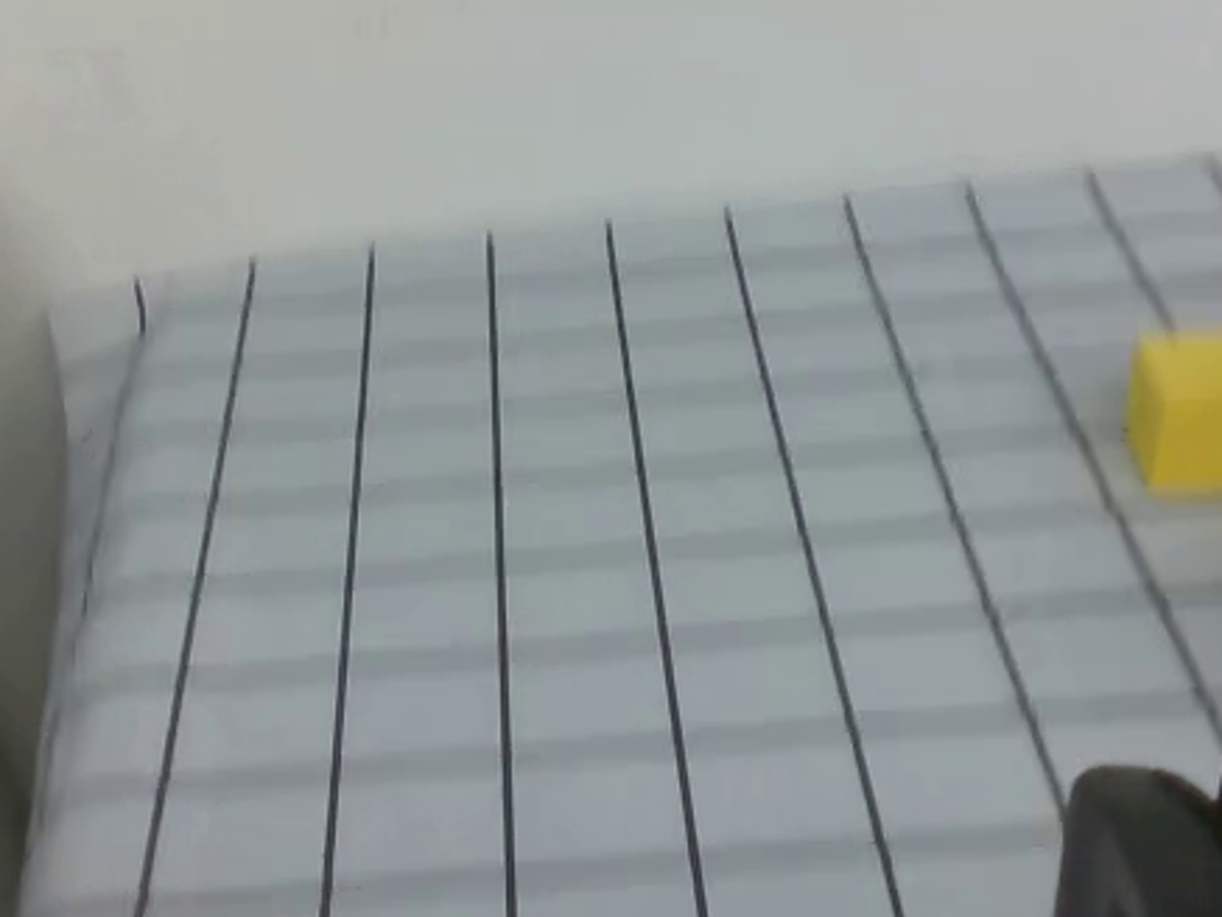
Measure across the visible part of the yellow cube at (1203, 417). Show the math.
Real size: about 5.1 cm
Endpoints: (1203, 334), (1203, 490)
Apparent size = 490 - 334 = 156 px
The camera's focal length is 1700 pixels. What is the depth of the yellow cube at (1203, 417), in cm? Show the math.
Depth = focal length * real size / apparent size = 1700 * 5.1 / 156 = 55.6 cm
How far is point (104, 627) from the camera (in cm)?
54.6
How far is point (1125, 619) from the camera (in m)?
0.517
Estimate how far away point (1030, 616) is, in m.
0.521
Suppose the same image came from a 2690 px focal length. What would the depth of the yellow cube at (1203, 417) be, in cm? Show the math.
Depth = focal length * real size / apparent size = 2690 * 5.1 / 156 = 87.9 cm
